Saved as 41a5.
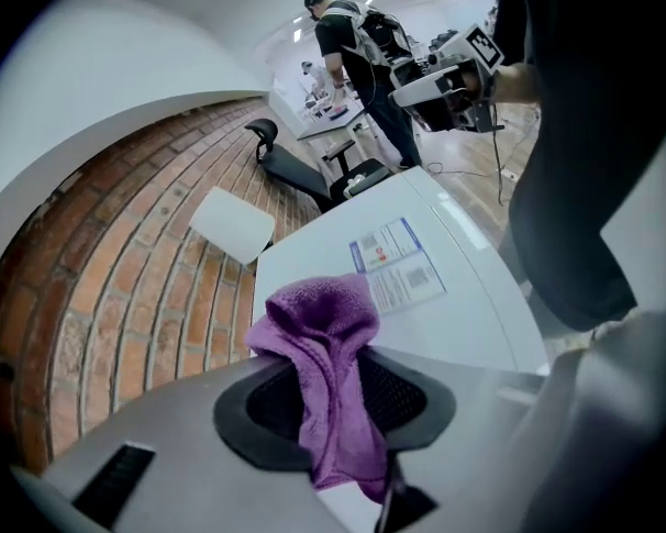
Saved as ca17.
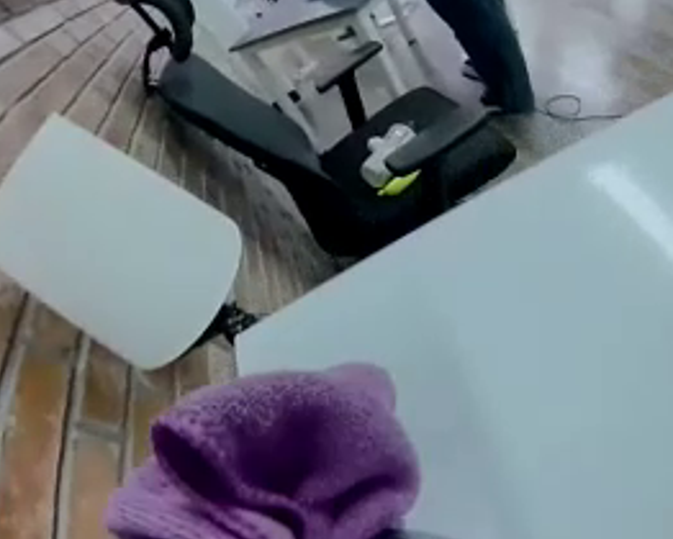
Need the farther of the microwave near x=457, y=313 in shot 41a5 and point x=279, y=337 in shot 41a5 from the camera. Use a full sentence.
Between the microwave near x=457, y=313 in shot 41a5 and point x=279, y=337 in shot 41a5, the object deeper in the scene is the microwave near x=457, y=313 in shot 41a5.
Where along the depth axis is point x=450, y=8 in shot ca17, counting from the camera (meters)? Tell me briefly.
Point x=450, y=8 in shot ca17 sits 1.278 meters from the camera.
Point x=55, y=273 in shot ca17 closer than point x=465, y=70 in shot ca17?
yes
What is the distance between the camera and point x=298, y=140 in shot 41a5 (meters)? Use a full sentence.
In camera coordinates, point x=298, y=140 in shot 41a5 has a depth of 1.574 meters.
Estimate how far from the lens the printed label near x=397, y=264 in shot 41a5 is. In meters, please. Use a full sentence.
The scene depth at the printed label near x=397, y=264 in shot 41a5 is 0.148 meters.
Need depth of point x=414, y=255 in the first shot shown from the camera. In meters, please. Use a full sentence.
Point x=414, y=255 in the first shot shown lies at roughly 0.143 meters from the camera.
